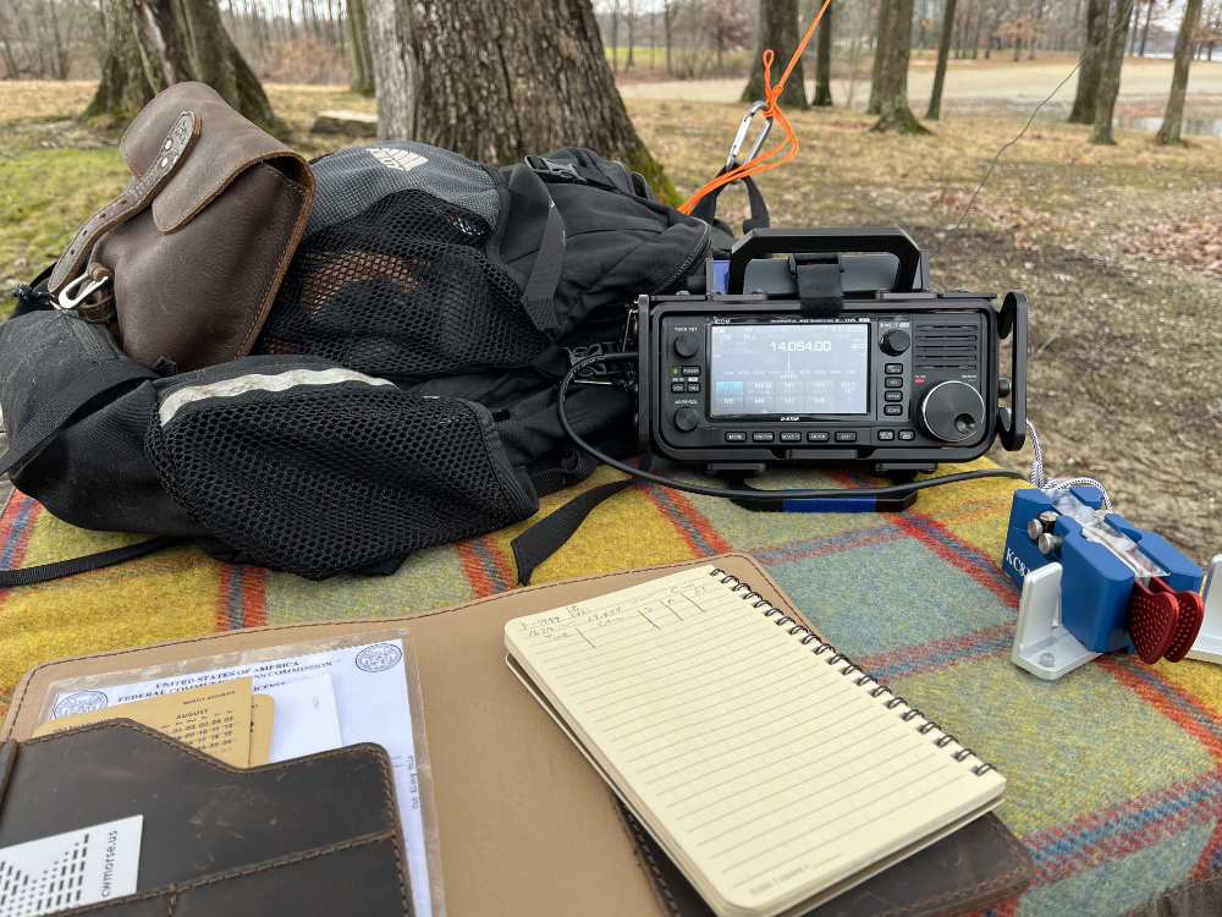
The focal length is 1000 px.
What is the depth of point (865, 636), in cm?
48.3
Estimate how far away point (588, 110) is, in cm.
108.4
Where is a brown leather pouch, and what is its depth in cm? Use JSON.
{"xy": [190, 232], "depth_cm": 57.2}
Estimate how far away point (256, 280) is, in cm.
57.8
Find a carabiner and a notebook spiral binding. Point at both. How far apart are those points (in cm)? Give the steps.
Carabiner: at (743, 136), depth ≈ 76.3 cm
Notebook spiral binding: at (853, 669), depth ≈ 40.3 cm
Offset in the image plane ≈ 32.9 cm
Depth offset = 76.3 − 40.3 = 36.0 cm
Total distance = √(offset in the image plane² + depth offset²) = √(32.9² + 36.0²) = 48.8 cm
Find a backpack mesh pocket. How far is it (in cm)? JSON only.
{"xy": [336, 472], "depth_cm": 52.0}
